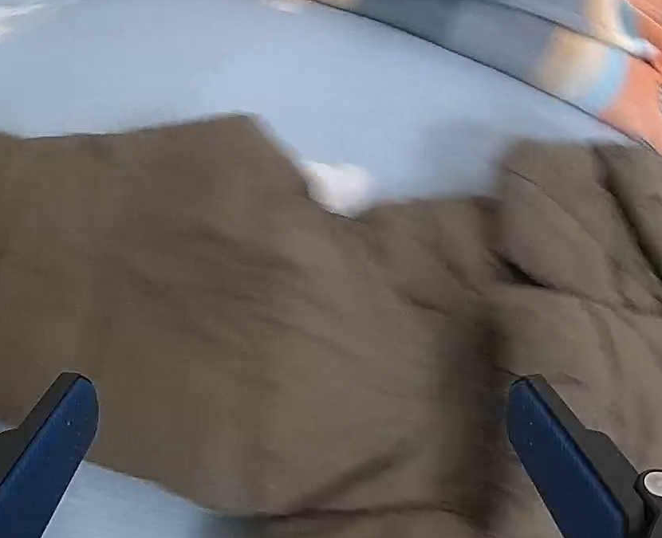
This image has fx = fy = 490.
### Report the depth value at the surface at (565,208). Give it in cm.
29.2 centimeters

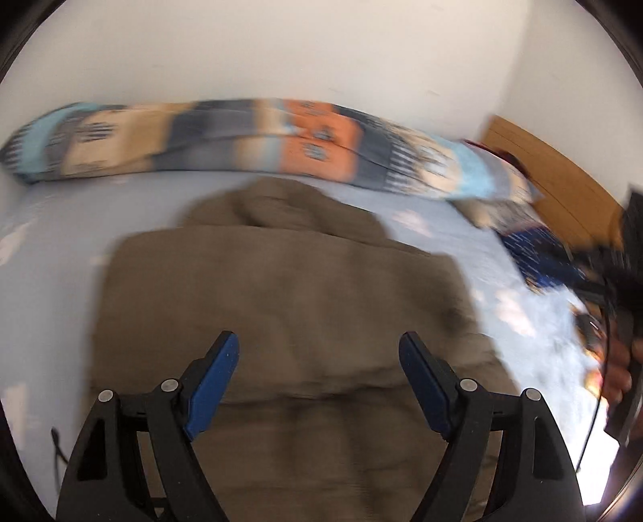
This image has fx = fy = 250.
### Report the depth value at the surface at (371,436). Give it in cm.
17.2 centimeters

